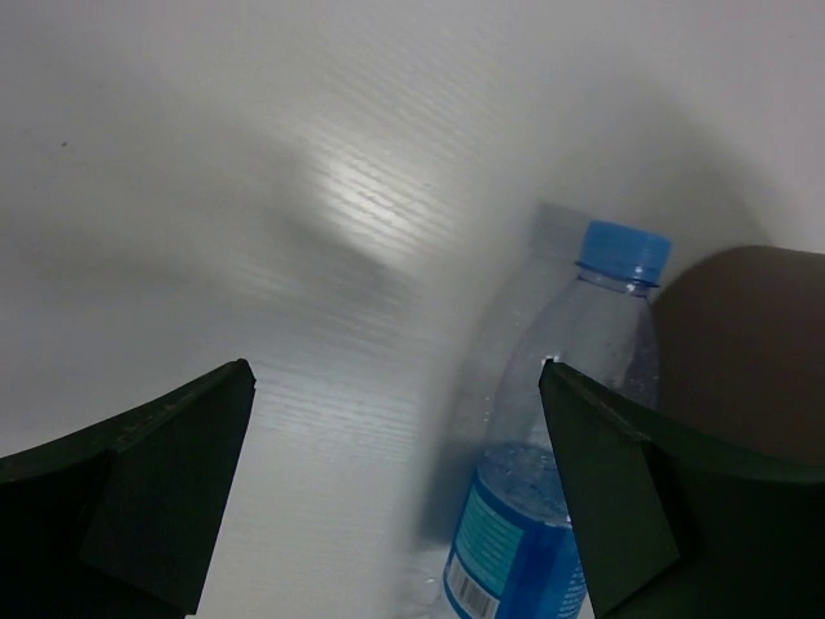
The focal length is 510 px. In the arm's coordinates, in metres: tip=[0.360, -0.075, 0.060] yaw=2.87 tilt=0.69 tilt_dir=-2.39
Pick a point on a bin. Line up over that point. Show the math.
Bin: at (754, 335)
Going straight down, the gripper lands at: (342, 319)
Error right in the image: about 0.160 m
Error up in the image: about -0.012 m
Image right, in the arm's axes = (cos(yaw), sin(yaw)) = (cos(2.87), sin(2.87)) = (-0.963, 0.268)
Image up, in the arm's axes = (-sin(yaw), cos(yaw)) = (-0.268, -0.963)
Move = error right * image right + error up * image up = 0.160 * (-0.963, 0.268) + (-0.012) * (-0.268, -0.963) = (-0.151, 0.054) m
Target = tip + move = (0.360, -0.075) + (-0.151, 0.054) = (0.209, -0.021) m
Length of the move = sqrt((-0.151)^2 + 0.054^2) = 0.160 m
Already lined up (within 0.02 m)? 0.160 >= 0.02, so no
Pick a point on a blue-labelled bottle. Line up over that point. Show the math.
Blue-labelled bottle: at (518, 480)
Going straight down, the gripper lands at: (342, 319)
Error right in the image: about 0.060 m
Error up in the image: about -0.065 m
Image right, in the arm's axes = (cos(yaw), sin(yaw)) = (cos(2.87), sin(2.87)) = (-0.963, 0.268)
Image up, in the arm's axes = (-sin(yaw), cos(yaw)) = (-0.268, -0.963)
Move = error right * image right + error up * image up = 0.060 * (-0.963, 0.268) + (-0.065) * (-0.268, -0.963) = (-0.040, 0.079) m
Target = tip + move = (0.360, -0.075) + (-0.040, 0.079) = (0.320, 0.004) m
Length of the move = sqrt((-0.040)^2 + 0.079^2) = 0.089 m
Already lined up (within 0.02 m)? 0.089 >= 0.02, so no
